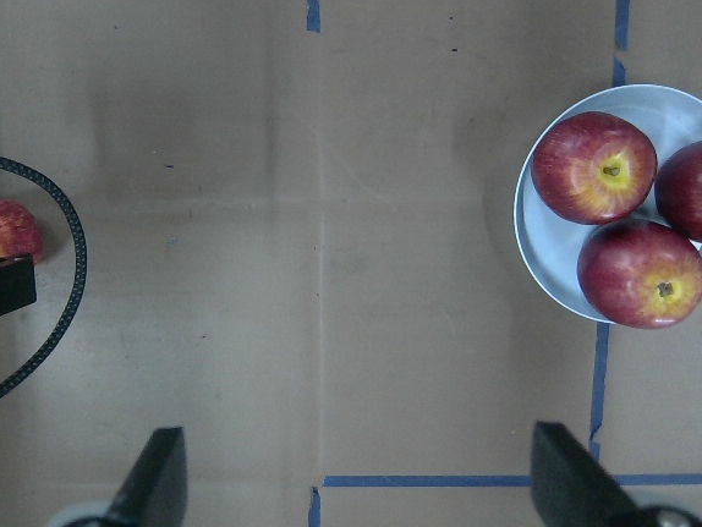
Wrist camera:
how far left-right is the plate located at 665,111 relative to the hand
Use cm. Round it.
26 cm right
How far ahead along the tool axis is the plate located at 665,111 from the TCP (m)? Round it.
around 0.28 m
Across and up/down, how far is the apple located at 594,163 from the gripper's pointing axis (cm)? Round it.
17 cm right / 8 cm up
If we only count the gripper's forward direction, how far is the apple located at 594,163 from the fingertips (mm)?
around 225 mm
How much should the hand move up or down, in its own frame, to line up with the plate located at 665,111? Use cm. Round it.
13 cm up
